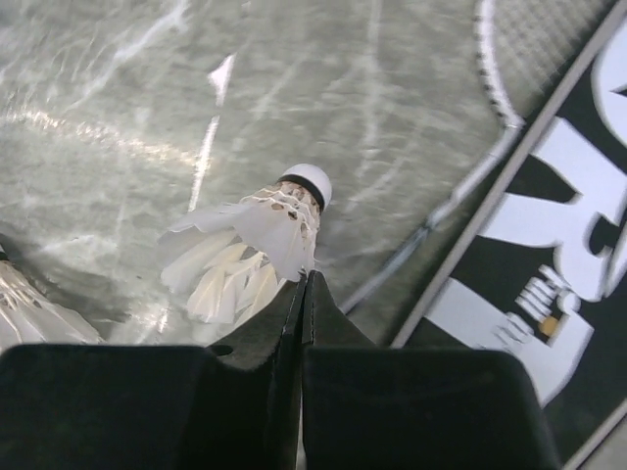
1. The surface at (419, 268) is further than the surface at (83, 121) by how much? [inches] Tell me briefly.
Looks like 1.6 in.
2. Of the surface at (591, 180) and the surface at (78, 52), which has the smaller depth? Answer in a sentence.
Pretty sure it's the surface at (78, 52).
3. Quick sanity check: the surface at (317, 93) more than 6 in out from the camera? Answer yes or no.
Yes.
4. Find the distance between the surface at (319, 48) and the camera. [inches] Answer in a sentence.
The camera is 8.9 in from the surface at (319, 48).
5. camera to the surface at (103, 128) distance pls
[inches] Tell me briefly.
8.2 in, roughly.
6. Checking: how far is the surface at (319, 48) from the surface at (103, 128)? [inches] Tell me briefly.
Looks like 5.1 in.
